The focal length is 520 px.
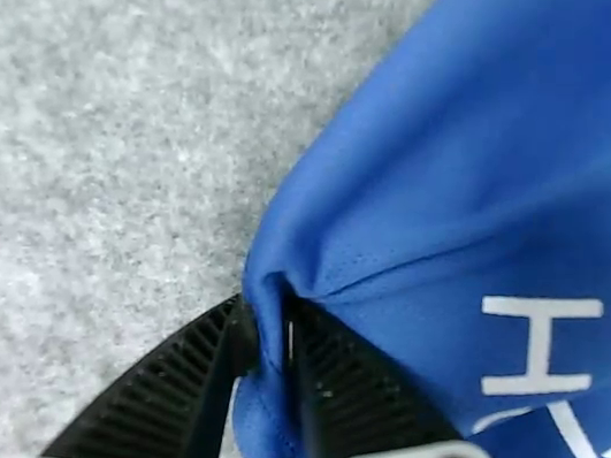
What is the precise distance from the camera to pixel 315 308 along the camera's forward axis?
0.374 ft

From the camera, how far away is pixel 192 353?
4.00 inches

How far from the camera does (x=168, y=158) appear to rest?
10.7 cm

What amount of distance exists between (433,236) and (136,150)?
0.064 metres

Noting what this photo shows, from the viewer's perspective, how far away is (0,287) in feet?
0.368

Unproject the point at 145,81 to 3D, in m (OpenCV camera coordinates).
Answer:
(-0.032, -0.029, 0.102)

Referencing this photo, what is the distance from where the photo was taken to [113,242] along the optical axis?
11.1cm

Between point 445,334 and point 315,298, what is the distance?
0.029m

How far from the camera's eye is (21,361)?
11.7cm

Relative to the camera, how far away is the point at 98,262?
0.112m

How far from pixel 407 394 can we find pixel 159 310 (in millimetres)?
57

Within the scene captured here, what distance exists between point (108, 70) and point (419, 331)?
0.274 feet

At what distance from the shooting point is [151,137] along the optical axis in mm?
105

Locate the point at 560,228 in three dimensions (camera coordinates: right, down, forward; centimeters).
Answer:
(5.3, 0.0, 11.2)

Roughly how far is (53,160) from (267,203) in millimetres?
45

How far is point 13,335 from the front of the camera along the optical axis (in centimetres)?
11.5

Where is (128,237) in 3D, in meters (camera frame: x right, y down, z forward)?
(-0.038, 0.002, 0.111)

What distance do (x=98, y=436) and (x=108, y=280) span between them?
0.039 meters
